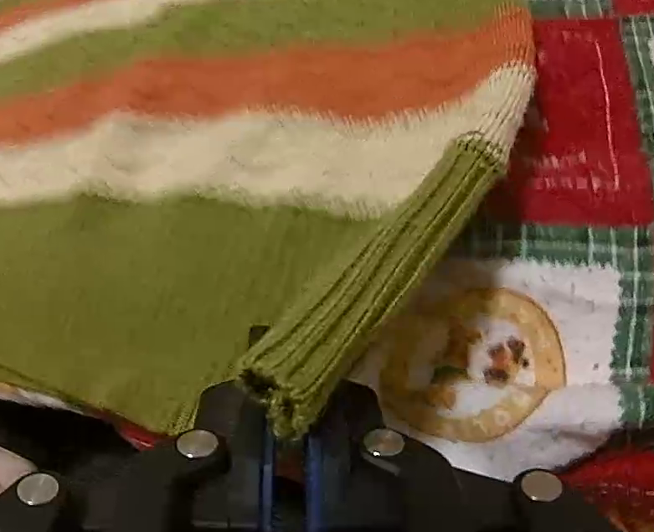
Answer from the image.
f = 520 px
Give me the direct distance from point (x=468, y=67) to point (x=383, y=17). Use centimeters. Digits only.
5.3
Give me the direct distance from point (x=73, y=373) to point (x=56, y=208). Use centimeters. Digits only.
7.8
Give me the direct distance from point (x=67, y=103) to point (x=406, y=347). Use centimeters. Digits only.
21.3
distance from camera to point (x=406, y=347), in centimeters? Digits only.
13.9
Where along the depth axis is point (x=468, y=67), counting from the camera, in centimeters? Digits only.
16.5
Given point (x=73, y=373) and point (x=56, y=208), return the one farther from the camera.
point (x=56, y=208)
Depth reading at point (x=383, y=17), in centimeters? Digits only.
19.6
